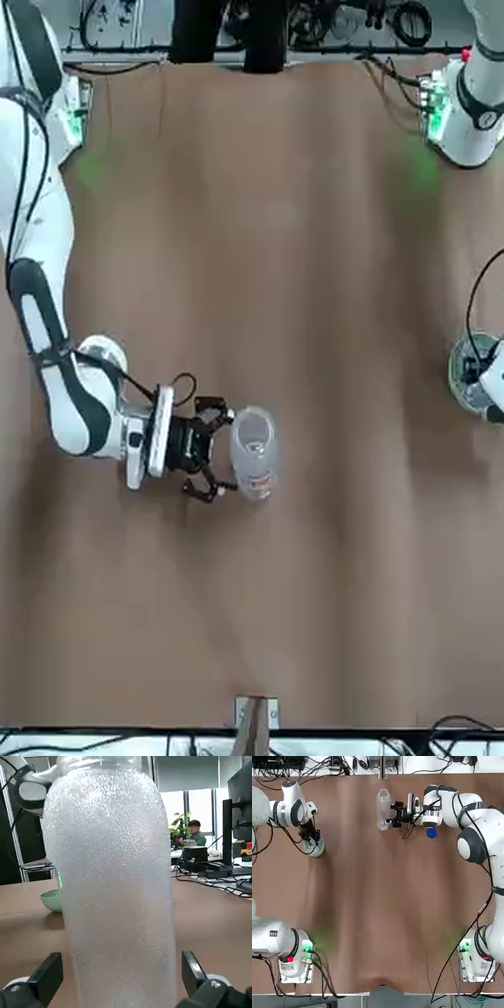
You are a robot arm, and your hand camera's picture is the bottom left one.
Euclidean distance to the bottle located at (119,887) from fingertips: 2.4 in
